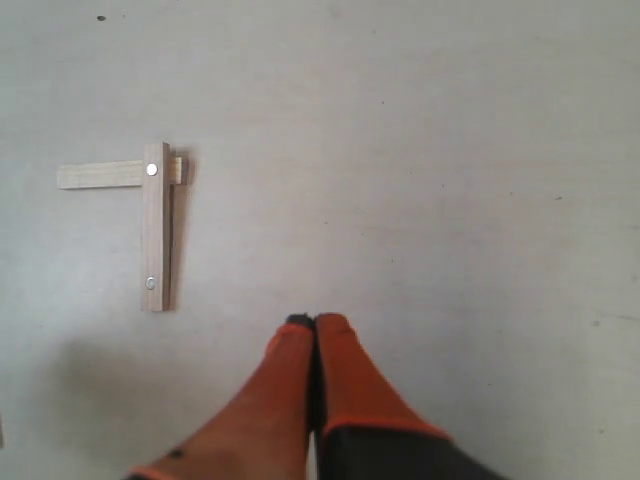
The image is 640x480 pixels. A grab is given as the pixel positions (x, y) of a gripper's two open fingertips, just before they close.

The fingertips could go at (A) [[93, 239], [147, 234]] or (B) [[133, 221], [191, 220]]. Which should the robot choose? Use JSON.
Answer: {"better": "B", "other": "finger_hits_object"}

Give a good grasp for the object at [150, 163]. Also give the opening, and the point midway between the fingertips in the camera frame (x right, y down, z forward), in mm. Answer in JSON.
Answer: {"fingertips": [[137, 227], [187, 225]], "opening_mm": 40, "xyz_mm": [-103, 5, 325]}

